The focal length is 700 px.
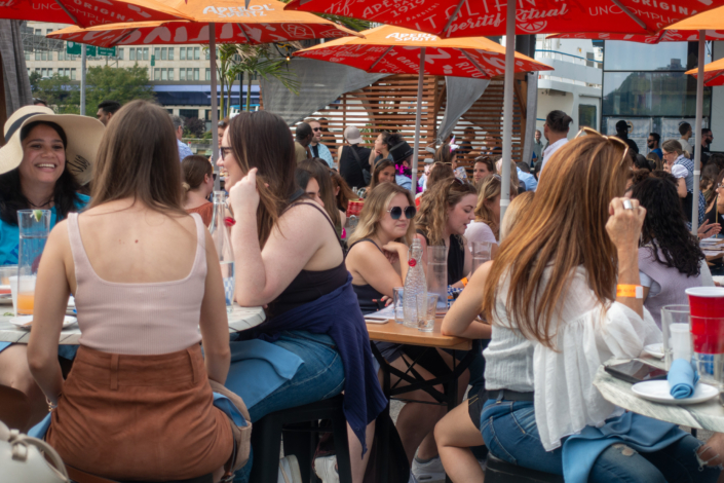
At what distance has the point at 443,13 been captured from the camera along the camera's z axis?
4848mm

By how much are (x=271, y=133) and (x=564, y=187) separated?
4.09 feet

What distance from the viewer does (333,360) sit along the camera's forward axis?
9.32ft

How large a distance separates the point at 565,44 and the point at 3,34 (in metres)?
29.9

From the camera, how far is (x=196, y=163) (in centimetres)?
559

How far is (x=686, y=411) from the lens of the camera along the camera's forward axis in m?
1.76

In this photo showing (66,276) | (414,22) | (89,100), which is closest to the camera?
(66,276)

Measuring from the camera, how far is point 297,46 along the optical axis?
11.7m

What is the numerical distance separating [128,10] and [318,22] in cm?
162

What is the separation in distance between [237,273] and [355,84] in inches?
391

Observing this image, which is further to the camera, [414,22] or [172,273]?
[414,22]

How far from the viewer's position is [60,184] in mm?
3814

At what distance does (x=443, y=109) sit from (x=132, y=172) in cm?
1181

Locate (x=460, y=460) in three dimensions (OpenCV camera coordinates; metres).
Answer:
(0.38, 0.84, 2.69)

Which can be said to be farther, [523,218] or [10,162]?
[10,162]

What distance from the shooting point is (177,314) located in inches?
79.8

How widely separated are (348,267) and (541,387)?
182 cm

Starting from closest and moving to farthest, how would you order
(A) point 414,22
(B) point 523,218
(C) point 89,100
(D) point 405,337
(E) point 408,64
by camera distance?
(B) point 523,218
(D) point 405,337
(A) point 414,22
(E) point 408,64
(C) point 89,100

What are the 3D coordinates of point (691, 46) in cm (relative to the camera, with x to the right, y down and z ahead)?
(876, -517, 1861)

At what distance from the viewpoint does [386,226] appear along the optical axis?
4.11 m

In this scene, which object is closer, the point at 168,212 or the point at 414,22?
the point at 168,212

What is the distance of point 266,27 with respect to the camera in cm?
705

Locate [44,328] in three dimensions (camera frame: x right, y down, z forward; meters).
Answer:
(-0.90, 0.24, 1.98)
